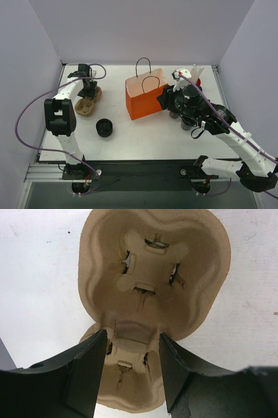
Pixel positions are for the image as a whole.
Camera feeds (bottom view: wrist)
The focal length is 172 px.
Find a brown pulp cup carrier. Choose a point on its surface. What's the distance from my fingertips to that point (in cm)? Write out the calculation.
Where the fingertips would meet: at (132, 335), depth ≈ 14.9 cm
Brown pulp cup carrier: at (152, 274), depth ≈ 16.4 cm
Ahead = object depth - fingertip depth = 16.4 - 14.9 = 1.5 cm
Right of the fingertips ≈ 1.9 cm
Down from the fingertips ≈ -5.6 cm
Total distance = sqrt(ahead^2 + right^2 + down^2) = sqrt(1.5^2 + 1.9^2 + (-5.6)^2) = 6.1 cm
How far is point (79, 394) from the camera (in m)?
0.086
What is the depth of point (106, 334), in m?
0.148
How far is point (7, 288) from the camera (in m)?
0.228
